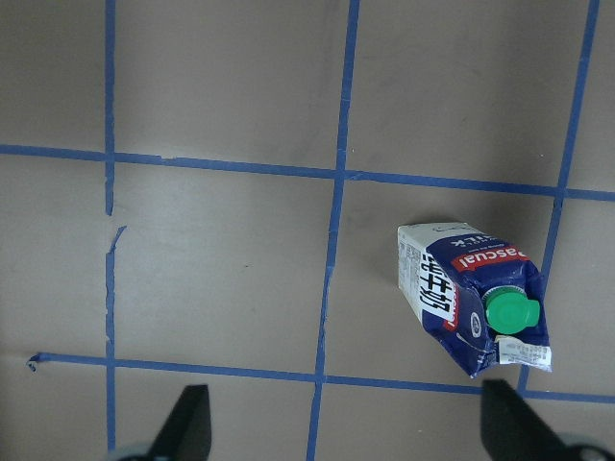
the surface at <293, 113> distance from lens - 46 centimetres
dist the surface at <56, 96> to the surface at <509, 120> - 47 centimetres
the surface at <293, 113> → the surface at <448, 36> length - 17 centimetres
depth order the surface at <56, 96> vs the surface at <432, 305> - farther - The surface at <56, 96>
camera depth of the surface at <509, 120> - 46 centimetres
deeper of the surface at <578, 386> and the surface at <448, 36> - The surface at <578, 386>
